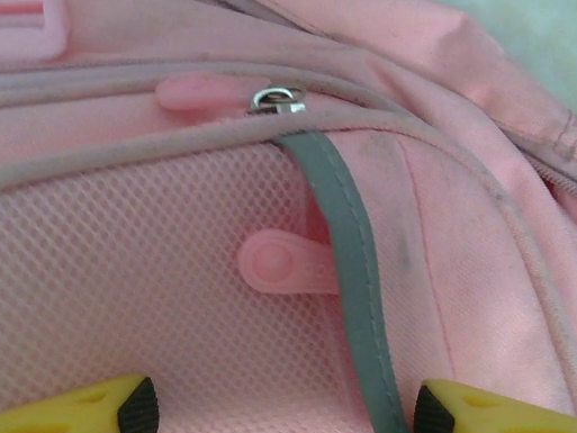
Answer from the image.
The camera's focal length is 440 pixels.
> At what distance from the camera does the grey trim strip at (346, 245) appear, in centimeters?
Close to 9 cm.
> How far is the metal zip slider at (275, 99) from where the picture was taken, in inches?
Approximately 4 in.
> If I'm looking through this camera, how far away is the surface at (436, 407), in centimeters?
Approximately 8 cm.
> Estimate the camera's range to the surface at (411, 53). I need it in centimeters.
About 16 cm.
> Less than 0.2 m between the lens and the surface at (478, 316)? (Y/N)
Y
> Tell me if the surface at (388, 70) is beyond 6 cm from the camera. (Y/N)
Y
